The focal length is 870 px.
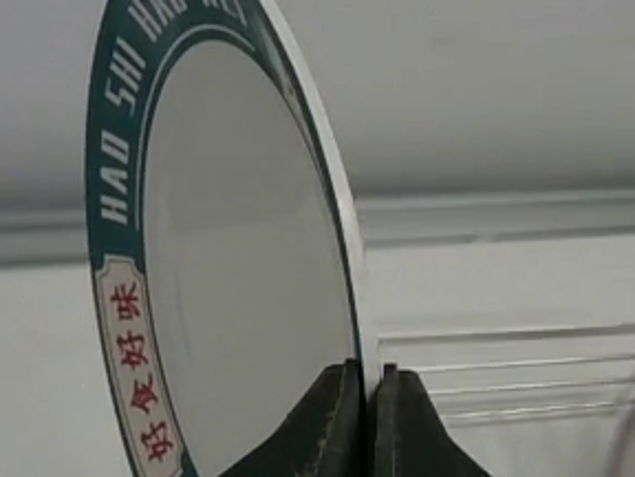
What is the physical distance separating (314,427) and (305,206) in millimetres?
56

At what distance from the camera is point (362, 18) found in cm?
56.5

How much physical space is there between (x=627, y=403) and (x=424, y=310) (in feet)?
0.547

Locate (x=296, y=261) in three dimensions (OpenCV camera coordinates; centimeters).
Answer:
(-0.4, 0.4, 16.3)

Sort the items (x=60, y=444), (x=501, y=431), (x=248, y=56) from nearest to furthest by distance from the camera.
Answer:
(x=248, y=56)
(x=60, y=444)
(x=501, y=431)

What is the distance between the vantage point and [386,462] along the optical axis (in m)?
0.098

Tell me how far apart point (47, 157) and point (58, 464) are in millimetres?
212

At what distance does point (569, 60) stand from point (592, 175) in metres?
0.156

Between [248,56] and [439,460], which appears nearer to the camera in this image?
[439,460]

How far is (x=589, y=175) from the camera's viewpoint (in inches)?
29.61

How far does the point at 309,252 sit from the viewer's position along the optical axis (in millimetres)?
159

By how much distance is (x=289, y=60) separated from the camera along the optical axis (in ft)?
0.490

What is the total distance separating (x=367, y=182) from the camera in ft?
2.318

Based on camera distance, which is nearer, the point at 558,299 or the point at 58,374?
the point at 58,374

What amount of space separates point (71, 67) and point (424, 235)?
292 millimetres

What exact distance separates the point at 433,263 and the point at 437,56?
16.1 cm

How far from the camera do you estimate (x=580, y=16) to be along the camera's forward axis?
59.3 cm

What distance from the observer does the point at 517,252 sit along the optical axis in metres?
0.688

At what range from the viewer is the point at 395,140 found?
671 millimetres

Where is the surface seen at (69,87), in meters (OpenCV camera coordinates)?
(-0.157, -0.096, 0.576)

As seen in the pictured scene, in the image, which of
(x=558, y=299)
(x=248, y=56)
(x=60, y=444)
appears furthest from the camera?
(x=558, y=299)

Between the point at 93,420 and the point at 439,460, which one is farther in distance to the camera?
the point at 93,420

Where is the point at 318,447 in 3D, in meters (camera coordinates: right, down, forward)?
(0.000, 0.025, 0.103)
